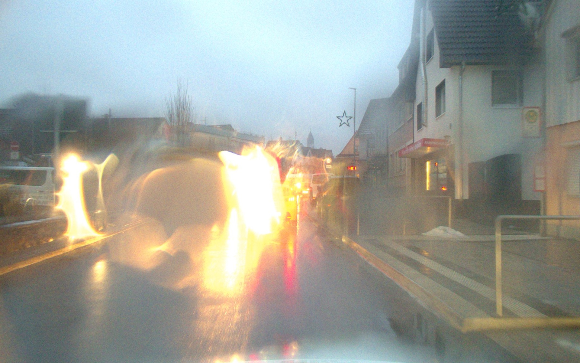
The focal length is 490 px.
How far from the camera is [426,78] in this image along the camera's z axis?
23.0 metres

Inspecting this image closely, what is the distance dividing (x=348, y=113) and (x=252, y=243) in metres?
24.2

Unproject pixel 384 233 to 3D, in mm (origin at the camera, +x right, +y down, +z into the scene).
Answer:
(2650, 1549, 14411)

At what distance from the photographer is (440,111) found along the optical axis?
2112 centimetres

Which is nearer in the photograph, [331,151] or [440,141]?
[440,141]

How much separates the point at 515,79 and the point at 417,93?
23.8 feet

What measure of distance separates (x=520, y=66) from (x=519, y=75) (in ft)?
1.28

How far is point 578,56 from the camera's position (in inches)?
474

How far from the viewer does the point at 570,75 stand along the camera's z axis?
477 inches

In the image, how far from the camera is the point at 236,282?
7437 mm

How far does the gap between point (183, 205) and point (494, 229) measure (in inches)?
862

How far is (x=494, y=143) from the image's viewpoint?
59.5 ft

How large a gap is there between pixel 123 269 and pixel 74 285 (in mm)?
1232

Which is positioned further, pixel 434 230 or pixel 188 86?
pixel 188 86

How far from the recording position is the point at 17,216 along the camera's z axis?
35.9ft

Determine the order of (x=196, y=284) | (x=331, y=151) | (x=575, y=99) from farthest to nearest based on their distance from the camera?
(x=331, y=151) > (x=575, y=99) > (x=196, y=284)

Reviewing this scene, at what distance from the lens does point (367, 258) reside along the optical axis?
995 cm

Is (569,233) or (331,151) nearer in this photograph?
(569,233)

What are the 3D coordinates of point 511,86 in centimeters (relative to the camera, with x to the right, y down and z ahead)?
(833, -337, 1875)

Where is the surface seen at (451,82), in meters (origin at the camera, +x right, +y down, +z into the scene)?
(6.02, -3.53, 18.76)

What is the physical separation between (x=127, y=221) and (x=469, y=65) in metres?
14.1

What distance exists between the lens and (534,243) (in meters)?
11.4

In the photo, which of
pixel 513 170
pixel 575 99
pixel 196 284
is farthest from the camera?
pixel 513 170
